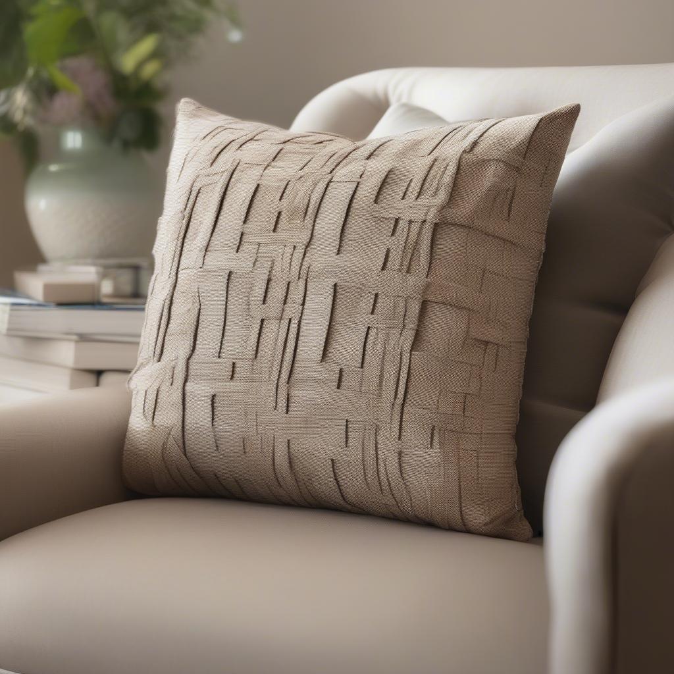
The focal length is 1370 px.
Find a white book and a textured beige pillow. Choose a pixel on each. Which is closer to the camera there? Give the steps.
White book: pixel (58, 286), depth ≈ 206.5 cm
Textured beige pillow: pixel (343, 316), depth ≈ 155.2 cm
Depths: 155.2 < 206.5
Answer: textured beige pillow
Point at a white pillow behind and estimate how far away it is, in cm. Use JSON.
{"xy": [405, 120], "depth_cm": 177.8}
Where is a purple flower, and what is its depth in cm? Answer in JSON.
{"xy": [87, 97], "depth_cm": 232.2}
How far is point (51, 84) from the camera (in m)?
2.33
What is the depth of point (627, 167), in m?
1.60
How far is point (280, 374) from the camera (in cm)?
156.2
